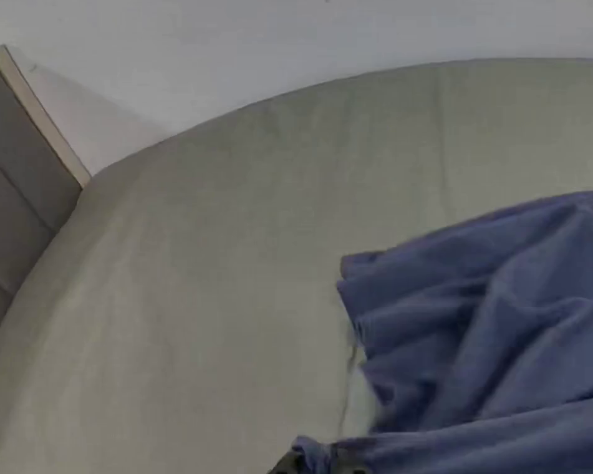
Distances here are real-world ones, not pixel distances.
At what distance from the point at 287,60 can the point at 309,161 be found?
1.001ft

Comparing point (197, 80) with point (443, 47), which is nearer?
point (443, 47)

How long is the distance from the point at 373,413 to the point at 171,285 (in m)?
0.215

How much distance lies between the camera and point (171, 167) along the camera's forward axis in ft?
1.747

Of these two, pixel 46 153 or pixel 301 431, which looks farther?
pixel 46 153

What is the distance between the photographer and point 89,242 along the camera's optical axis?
1.513 feet

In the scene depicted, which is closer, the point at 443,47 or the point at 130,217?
the point at 130,217

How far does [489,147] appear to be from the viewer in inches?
12.24

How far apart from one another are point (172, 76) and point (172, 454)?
62.9 cm

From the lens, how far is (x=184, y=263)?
32.6 cm

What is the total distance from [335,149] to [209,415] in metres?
0.298

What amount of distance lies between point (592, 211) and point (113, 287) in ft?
1.438

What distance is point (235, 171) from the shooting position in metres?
0.430

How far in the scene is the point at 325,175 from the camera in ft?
1.161

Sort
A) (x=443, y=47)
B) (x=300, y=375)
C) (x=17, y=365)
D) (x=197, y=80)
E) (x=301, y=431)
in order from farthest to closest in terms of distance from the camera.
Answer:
(x=197, y=80), (x=443, y=47), (x=17, y=365), (x=300, y=375), (x=301, y=431)

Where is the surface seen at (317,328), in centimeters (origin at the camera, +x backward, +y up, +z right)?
(-22.1, -5.8, 1.3)

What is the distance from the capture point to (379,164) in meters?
0.339

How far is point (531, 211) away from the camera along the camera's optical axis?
219 mm

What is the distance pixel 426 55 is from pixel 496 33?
134 millimetres

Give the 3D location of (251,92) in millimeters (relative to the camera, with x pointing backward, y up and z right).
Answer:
(-630, 270, -84)

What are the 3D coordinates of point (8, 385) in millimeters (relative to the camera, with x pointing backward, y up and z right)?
(-303, -152, -345)

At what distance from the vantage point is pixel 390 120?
407 millimetres

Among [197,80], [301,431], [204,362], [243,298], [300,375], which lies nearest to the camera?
[301,431]
